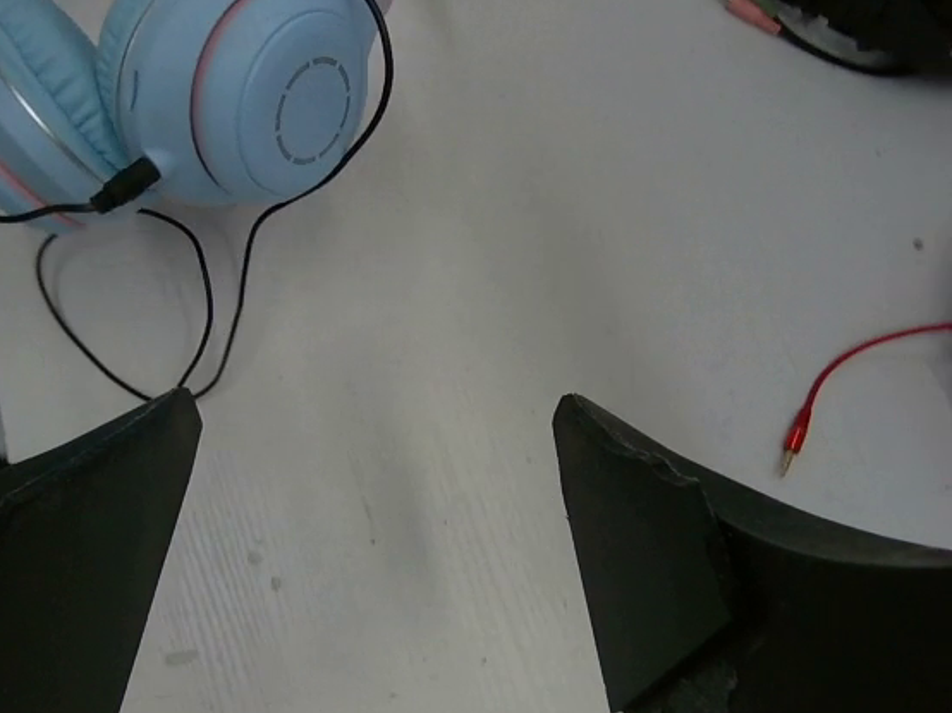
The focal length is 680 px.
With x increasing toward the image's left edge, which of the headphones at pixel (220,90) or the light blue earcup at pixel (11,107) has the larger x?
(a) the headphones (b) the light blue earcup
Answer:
(b)
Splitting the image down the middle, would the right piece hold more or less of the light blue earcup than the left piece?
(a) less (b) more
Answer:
(a)
